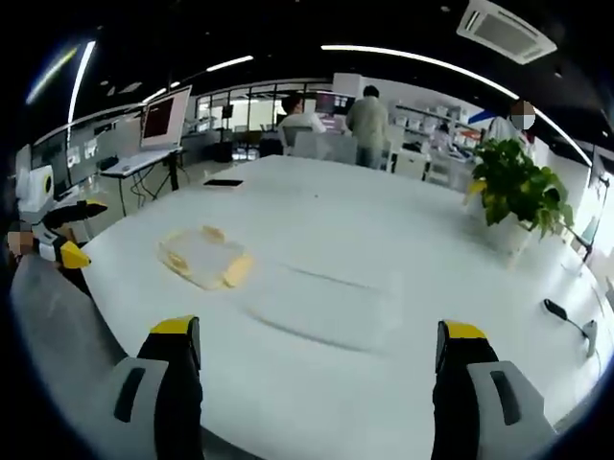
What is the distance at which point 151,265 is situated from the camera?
27.8cm

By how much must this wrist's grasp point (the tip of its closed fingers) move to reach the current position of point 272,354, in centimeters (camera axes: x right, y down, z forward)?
(-5.7, 7.9, 6.7)

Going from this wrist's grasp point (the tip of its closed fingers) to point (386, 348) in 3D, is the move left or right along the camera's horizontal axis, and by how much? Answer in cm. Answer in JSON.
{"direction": "right", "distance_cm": 7.6}

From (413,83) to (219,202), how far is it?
6.337 meters

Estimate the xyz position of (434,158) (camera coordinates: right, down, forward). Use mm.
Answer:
(1782, -1114, 2498)

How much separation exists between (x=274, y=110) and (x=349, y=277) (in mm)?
5404

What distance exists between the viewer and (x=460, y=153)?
12.741 feet

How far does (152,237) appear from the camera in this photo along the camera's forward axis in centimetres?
35.3

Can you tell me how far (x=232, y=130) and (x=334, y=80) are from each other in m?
3.405

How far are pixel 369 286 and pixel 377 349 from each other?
11.1 cm

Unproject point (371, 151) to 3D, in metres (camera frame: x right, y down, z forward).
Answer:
(0.735, -1.044, 2.381)

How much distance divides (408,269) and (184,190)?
2.368ft

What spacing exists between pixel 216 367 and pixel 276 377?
67mm

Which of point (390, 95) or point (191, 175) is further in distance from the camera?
point (390, 95)

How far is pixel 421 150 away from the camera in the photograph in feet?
15.360

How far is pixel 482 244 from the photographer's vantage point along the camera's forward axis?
44.4 centimetres

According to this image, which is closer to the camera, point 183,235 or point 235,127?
point 183,235

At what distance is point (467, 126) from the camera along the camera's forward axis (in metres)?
4.037

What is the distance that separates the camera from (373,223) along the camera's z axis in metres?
0.485

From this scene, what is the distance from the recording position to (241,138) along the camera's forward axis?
4316 mm

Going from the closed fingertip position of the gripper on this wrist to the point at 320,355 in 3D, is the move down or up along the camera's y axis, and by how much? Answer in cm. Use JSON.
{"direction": "down", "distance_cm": 8.1}

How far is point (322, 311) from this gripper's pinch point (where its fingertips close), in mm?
135

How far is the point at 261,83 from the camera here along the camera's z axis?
450.2cm

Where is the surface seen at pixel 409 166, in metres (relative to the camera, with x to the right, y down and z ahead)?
(1.424, -1.009, 2.699)

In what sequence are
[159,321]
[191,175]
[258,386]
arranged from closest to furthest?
[258,386] → [159,321] → [191,175]

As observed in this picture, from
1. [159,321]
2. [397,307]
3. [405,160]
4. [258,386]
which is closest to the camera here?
[258,386]

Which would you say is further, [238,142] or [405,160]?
[238,142]
